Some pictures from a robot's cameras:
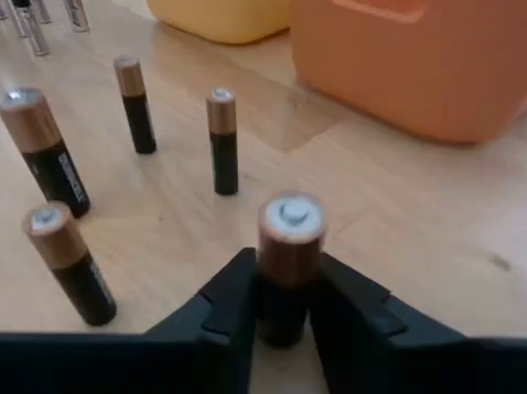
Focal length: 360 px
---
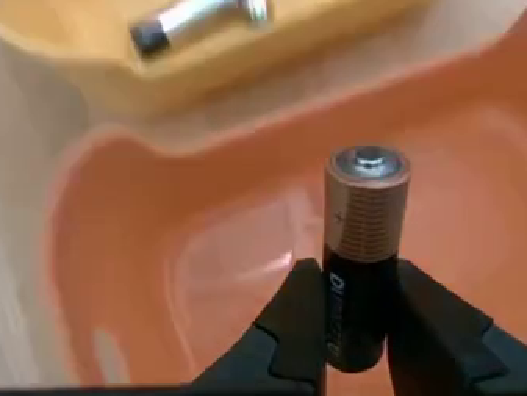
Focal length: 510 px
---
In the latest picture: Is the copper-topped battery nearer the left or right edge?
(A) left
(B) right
(B)
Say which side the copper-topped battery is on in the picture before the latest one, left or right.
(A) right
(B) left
(B)
